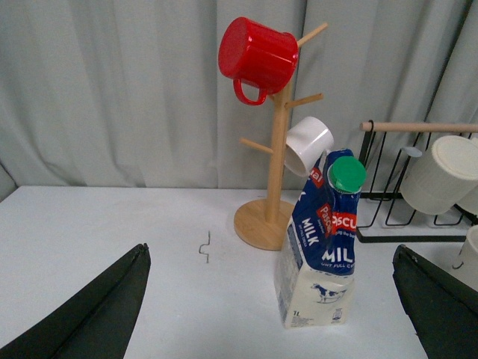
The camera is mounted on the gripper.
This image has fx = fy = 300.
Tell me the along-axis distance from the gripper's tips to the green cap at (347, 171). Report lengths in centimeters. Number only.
15
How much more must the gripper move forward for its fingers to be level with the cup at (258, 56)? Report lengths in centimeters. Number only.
26
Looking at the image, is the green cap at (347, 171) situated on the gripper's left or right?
right
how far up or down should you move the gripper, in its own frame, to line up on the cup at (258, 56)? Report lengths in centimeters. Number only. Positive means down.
-3
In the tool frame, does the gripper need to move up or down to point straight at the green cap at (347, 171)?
down
